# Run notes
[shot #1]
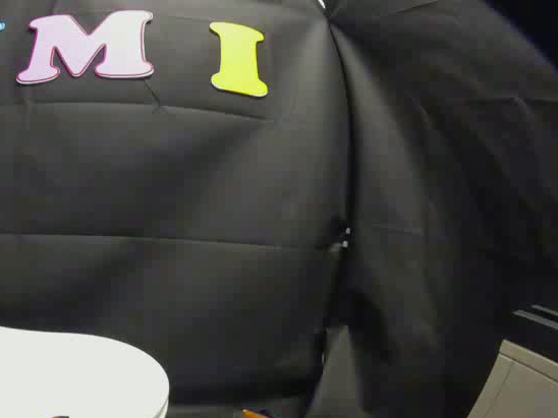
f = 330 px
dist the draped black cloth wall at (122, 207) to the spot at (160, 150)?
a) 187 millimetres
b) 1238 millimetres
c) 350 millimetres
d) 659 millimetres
a
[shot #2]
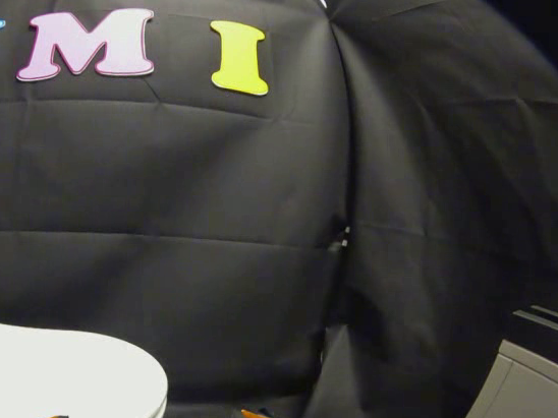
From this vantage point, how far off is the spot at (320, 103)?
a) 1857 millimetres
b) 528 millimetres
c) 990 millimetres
c
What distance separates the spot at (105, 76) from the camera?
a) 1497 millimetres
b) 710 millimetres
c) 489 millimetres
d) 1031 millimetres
b
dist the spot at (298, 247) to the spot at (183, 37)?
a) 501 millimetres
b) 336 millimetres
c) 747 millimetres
c
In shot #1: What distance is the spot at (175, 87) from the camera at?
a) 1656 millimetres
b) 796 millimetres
b
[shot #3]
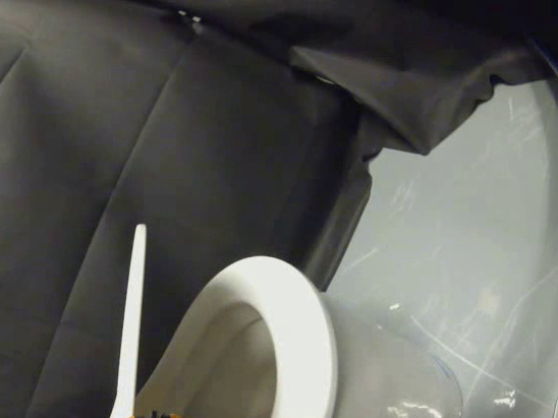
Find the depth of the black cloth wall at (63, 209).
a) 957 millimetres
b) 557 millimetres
b
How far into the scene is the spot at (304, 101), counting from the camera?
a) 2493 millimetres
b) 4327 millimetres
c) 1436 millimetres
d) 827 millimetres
d
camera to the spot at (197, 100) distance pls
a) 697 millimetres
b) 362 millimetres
a
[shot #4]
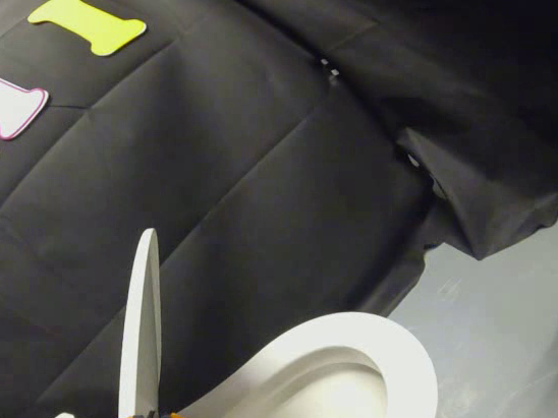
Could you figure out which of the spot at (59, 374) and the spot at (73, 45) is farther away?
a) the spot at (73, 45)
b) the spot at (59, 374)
a
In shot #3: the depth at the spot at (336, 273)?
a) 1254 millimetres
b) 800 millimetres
b
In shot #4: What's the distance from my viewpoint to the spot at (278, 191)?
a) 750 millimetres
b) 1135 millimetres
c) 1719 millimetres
a
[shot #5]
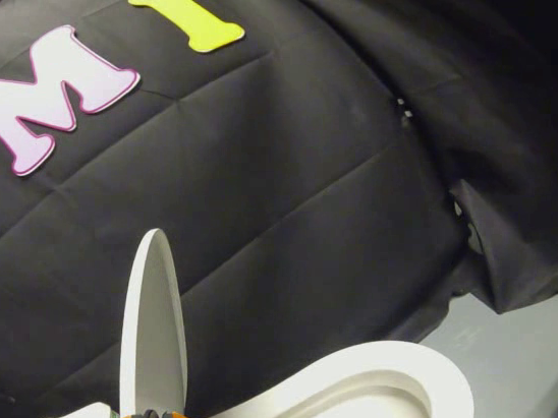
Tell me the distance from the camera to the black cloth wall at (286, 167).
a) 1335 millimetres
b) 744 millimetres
b
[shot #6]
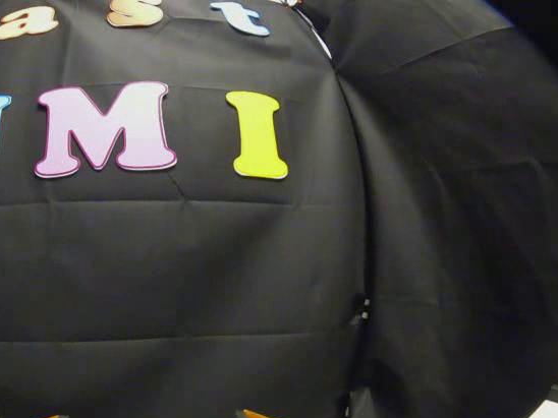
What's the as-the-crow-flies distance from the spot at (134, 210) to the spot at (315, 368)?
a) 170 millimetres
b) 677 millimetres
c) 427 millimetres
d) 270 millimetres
b
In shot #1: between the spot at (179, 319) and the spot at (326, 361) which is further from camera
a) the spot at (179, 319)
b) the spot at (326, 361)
b
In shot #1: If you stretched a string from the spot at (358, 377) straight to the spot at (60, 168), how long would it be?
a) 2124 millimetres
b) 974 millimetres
b
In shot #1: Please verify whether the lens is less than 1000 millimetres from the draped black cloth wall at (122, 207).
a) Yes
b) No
a
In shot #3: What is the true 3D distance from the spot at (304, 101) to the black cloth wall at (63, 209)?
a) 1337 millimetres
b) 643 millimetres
b
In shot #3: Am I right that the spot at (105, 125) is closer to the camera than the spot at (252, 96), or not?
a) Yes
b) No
a
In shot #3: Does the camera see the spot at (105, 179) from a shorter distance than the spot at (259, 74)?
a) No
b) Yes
b
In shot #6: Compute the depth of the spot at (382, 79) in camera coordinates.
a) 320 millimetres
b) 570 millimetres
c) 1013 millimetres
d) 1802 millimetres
c
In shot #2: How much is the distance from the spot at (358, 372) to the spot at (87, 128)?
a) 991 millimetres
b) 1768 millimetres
a
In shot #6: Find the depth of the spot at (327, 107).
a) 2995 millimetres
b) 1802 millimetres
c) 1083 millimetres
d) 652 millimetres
c
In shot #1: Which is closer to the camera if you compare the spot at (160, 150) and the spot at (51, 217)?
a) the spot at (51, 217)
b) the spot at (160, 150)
a
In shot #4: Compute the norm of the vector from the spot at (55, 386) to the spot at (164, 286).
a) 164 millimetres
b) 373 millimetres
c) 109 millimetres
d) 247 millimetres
b
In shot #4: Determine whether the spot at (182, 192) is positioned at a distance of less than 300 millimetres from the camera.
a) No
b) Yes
a
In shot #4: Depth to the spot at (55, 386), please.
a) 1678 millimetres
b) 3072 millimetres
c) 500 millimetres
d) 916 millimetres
c
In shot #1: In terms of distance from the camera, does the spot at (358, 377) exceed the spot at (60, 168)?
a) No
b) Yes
b
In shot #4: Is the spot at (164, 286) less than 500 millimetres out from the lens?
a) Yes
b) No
b
